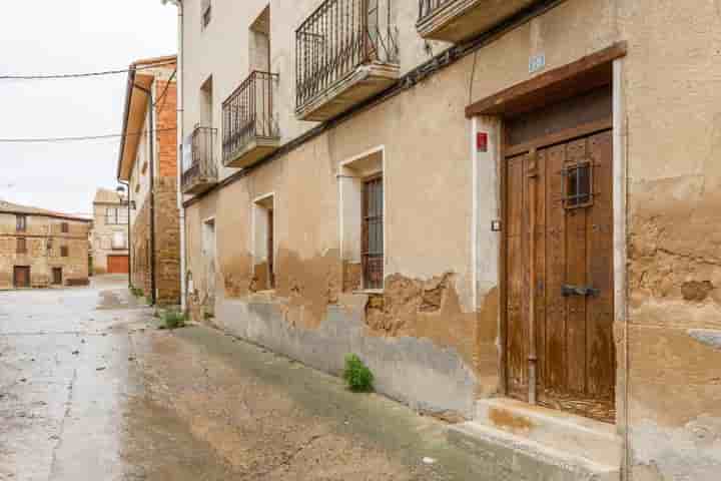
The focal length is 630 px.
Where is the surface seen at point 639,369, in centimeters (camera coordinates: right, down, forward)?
(143, 66, 321)

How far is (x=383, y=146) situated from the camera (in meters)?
5.90

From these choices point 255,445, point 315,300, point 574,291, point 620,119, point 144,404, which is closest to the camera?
point 620,119

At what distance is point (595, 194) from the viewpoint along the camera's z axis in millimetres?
3820

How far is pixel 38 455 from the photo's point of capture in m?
4.54

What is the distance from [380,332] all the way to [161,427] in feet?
6.80

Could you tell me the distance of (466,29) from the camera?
442 cm

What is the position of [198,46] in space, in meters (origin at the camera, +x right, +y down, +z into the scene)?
(-3.36, -4.02, 12.99)

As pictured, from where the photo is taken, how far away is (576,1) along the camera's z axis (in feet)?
12.1

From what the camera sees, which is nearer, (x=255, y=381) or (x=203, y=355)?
(x=255, y=381)

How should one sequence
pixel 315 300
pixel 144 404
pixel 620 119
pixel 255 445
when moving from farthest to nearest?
pixel 315 300 > pixel 144 404 > pixel 255 445 > pixel 620 119

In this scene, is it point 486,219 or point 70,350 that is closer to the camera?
point 486,219

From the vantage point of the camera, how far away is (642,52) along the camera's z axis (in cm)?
325

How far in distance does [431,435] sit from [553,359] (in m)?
1.12

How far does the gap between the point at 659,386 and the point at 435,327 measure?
2.10 m

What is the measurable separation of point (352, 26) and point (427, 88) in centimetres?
120

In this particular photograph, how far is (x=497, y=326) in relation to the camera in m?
4.57

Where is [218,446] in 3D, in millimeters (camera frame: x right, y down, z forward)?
(-1076, 1562, 4750)

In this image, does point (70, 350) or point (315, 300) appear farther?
point (70, 350)

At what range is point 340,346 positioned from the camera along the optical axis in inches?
261

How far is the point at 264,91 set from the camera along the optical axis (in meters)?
8.94

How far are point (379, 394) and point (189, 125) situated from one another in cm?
958

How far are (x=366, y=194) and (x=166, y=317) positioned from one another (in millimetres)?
7892
